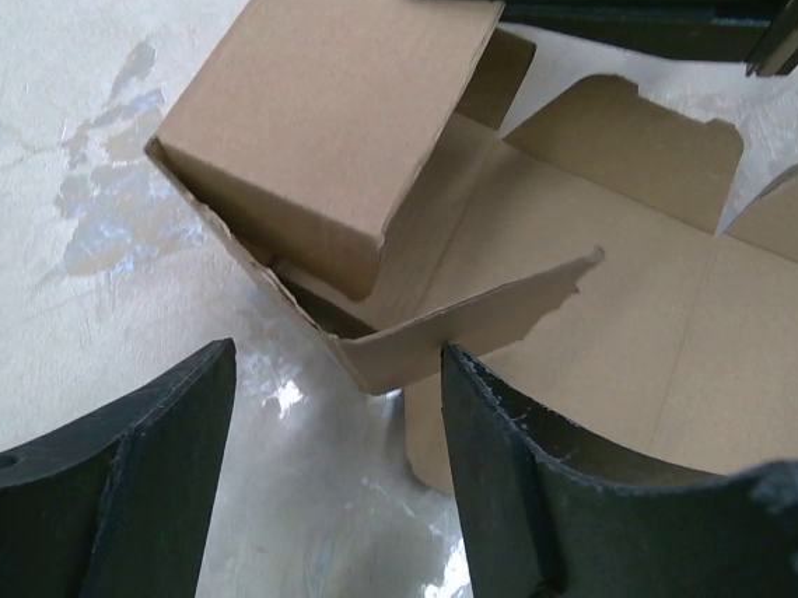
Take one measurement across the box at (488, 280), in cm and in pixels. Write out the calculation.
Physical size ≈ 14.4 cm
Endpoints: (406, 412), (616, 77)
Size in the image = √((616 - 406)² + (412 - 77)²) = 395 px
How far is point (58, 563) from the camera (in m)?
0.06
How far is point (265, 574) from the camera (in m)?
0.18
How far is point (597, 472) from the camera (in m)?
0.07
